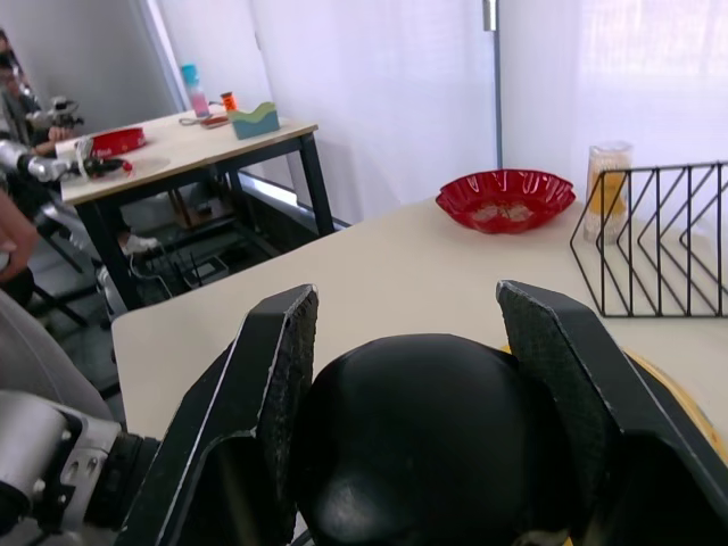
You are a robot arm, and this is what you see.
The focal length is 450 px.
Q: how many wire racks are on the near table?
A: just one
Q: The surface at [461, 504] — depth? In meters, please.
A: 0.06
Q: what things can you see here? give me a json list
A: ["red scalloped dish", "black wire rack", "clear container with yellow on it", "tables", "black gripper fingers", "rounded black object", "white curtains", "robot arm", "blue and green box"]
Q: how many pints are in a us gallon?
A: there are 8 pints in a us gallon.
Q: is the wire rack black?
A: yes, it is
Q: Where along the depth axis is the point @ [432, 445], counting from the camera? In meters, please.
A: 0.06
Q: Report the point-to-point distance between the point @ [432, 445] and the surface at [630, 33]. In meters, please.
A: 0.88
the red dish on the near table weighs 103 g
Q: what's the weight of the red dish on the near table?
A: 103 g
